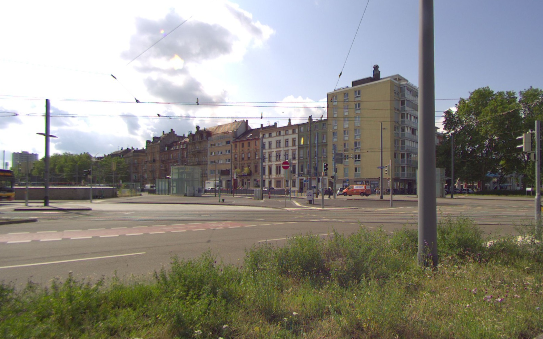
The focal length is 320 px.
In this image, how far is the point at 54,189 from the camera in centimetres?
3533

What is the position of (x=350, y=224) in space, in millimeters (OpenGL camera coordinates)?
(3081, -2049, -12101)

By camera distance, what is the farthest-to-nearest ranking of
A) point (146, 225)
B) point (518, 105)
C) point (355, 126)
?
point (355, 126), point (518, 105), point (146, 225)

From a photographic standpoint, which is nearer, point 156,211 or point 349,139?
point 156,211

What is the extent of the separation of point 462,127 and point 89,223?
216ft

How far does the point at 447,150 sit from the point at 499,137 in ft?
31.1

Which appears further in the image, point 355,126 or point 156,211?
point 355,126

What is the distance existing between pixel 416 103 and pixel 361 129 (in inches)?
2566

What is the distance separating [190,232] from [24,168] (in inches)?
832

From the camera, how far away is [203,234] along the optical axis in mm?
9871

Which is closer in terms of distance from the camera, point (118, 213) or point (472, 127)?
point (118, 213)

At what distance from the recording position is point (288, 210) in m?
18.4

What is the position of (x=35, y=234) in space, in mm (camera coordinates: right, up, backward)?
(-6703, -1804, -9344)

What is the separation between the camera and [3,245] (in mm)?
7825

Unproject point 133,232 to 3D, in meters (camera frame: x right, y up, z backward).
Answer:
(-4.26, -1.89, -10.00)

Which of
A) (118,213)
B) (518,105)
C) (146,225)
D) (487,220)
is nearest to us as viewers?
(146,225)

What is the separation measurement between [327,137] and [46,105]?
5880cm

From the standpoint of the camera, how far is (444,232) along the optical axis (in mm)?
6364

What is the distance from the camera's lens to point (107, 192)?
4133cm

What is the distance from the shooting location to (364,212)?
1699 cm

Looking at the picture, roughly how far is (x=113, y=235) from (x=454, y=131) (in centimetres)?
7417

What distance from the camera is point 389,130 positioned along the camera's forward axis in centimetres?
6350

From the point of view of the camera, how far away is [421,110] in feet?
16.7
